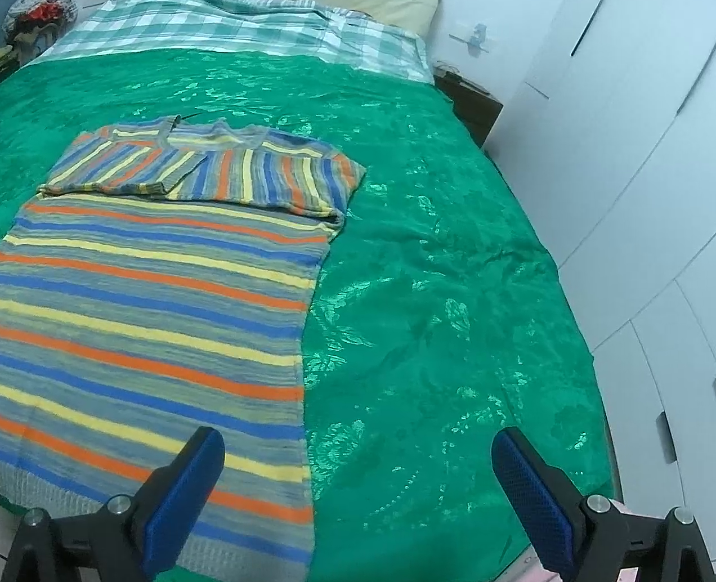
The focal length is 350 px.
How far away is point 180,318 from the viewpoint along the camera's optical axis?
0.805 ft

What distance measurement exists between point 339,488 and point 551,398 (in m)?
0.21

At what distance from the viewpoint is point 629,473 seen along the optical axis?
0.68 m

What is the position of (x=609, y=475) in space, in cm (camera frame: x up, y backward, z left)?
(-16.7, -23.2, -24.5)

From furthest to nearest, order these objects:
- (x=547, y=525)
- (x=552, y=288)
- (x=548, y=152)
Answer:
1. (x=548, y=152)
2. (x=552, y=288)
3. (x=547, y=525)

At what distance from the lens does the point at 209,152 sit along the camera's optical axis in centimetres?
41.0

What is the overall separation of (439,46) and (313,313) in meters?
2.00

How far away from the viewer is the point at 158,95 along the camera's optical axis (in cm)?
52.8

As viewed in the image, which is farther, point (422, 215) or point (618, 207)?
point (618, 207)

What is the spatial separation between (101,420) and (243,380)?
11.0 centimetres

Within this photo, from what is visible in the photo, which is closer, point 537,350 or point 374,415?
point 374,415

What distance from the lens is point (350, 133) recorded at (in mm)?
548

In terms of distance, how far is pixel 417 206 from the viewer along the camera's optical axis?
434 millimetres

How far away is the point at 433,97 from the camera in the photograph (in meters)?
0.95

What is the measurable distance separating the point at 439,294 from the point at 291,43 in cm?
127.4

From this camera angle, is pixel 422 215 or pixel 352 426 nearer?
pixel 352 426

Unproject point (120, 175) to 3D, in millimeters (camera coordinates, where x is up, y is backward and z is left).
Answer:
(155, -340, 291)

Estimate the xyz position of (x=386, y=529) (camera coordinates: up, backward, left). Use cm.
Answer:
(-15.5, -18.8, -2.0)

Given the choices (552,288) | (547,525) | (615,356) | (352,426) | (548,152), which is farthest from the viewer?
(548,152)

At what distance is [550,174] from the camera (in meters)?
1.38

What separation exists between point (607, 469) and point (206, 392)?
0.36 metres

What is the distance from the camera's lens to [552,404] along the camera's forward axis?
274 millimetres

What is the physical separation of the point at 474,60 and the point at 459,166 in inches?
65.37
